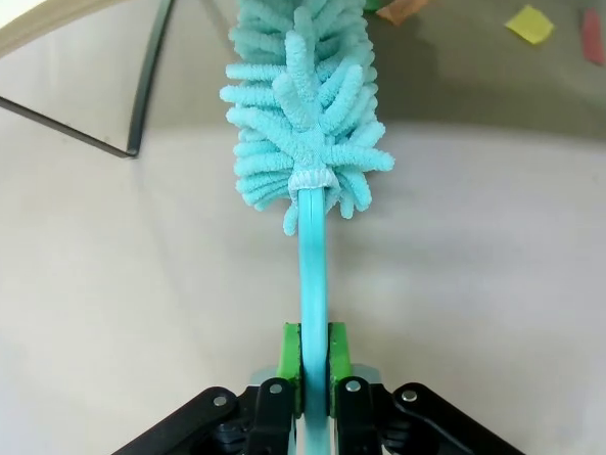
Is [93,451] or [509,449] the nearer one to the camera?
[509,449]

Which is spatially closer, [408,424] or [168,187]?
[408,424]

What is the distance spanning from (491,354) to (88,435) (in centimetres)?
31.9

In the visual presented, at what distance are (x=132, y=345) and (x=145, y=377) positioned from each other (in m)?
0.026

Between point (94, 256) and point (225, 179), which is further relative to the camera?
point (94, 256)

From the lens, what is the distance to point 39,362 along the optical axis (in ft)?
0.866

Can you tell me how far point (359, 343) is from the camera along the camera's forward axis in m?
0.204

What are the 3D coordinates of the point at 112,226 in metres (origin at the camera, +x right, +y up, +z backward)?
(-0.143, 0.001, -0.253)

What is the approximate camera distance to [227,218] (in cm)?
23.1

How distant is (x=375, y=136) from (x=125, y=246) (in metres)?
0.200

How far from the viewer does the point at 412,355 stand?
0.644 feet

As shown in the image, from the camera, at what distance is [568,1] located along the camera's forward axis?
0.189m

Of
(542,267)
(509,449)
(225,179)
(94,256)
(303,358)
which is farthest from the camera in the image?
(94,256)

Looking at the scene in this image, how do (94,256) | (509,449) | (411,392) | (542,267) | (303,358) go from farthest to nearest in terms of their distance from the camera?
(94,256)
(542,267)
(303,358)
(411,392)
(509,449)

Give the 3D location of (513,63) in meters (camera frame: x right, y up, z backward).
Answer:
(0.138, 0.107, -0.197)

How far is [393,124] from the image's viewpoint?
0.212 m

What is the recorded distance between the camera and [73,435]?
0.818 ft

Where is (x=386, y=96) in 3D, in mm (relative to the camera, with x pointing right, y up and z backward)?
(52, 81, -215)

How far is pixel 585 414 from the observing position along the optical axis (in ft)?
0.535

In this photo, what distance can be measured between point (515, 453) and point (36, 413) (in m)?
0.394

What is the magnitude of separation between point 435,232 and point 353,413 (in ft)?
0.445

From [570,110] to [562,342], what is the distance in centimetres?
14.5

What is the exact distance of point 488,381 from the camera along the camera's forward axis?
0.184 metres
